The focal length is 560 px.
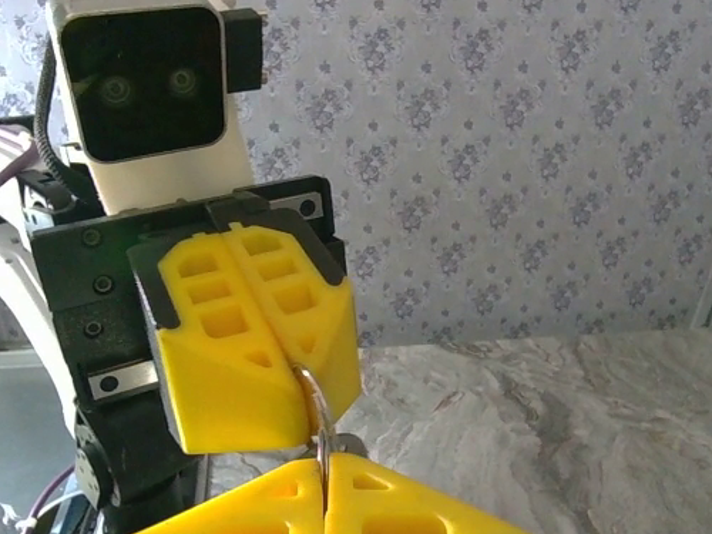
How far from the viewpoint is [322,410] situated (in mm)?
114

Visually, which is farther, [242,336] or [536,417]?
[536,417]

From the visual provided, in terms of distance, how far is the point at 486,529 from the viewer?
0.223ft

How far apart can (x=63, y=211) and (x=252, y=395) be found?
20.6 centimetres

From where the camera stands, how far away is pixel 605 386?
66.8cm

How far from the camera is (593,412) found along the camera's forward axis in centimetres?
62.3

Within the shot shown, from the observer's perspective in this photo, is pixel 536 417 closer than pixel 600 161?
Yes

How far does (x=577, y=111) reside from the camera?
2.292ft

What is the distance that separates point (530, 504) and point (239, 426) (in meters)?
0.457

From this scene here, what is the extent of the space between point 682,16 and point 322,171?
45.5 centimetres

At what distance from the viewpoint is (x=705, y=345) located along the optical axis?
2.495ft

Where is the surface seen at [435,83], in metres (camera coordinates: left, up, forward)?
(-0.090, 0.212, 0.653)

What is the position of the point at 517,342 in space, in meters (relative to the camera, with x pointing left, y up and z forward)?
(-0.212, -0.100, 0.746)

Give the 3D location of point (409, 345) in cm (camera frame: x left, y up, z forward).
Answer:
(-7.5, -11.2, 80.1)

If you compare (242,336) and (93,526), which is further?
(93,526)

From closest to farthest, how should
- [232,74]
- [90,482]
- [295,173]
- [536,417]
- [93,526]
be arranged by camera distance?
[232,74]
[90,482]
[93,526]
[536,417]
[295,173]

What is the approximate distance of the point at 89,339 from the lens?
0.552ft

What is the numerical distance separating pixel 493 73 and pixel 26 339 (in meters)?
0.670

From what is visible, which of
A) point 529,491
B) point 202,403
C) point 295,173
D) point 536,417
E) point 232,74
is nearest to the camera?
point 202,403

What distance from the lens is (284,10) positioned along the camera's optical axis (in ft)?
1.937

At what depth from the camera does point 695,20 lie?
26.64 inches

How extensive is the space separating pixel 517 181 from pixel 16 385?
0.655 m

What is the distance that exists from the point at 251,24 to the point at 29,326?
382 mm
